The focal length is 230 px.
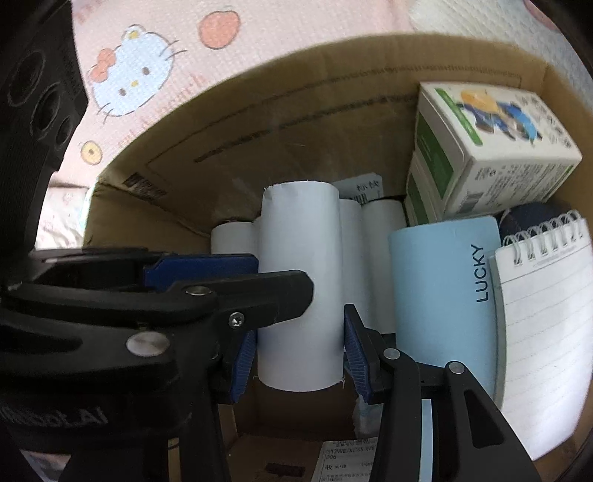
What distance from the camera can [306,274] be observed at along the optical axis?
92 mm

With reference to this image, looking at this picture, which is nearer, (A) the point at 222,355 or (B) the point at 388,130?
(A) the point at 222,355

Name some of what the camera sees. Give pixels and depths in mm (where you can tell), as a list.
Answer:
- pale packet (55, 219)
- corrugated cardboard box (296, 122): 121 mm
- glossy blue notebook (440, 289)

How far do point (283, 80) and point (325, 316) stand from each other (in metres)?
0.119

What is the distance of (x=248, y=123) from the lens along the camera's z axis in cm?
11.8

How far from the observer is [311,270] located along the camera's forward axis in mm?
100

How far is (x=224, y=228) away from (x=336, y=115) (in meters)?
0.148

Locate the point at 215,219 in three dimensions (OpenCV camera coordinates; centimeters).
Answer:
(-7.7, -2.9, 20.7)

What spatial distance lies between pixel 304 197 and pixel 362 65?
78 millimetres

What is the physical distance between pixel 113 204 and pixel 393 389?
0.653 ft

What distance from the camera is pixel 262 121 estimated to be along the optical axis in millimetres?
118

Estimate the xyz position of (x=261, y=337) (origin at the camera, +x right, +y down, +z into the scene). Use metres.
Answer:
(-0.016, 0.042, 0.101)

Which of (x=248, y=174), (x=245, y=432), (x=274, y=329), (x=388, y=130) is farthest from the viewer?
(x=245, y=432)

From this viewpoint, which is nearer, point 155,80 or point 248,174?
point 248,174

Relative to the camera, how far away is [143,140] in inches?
4.32

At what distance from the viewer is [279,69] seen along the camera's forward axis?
0.288ft

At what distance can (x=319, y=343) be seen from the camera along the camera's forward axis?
9.5cm

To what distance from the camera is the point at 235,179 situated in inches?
6.45
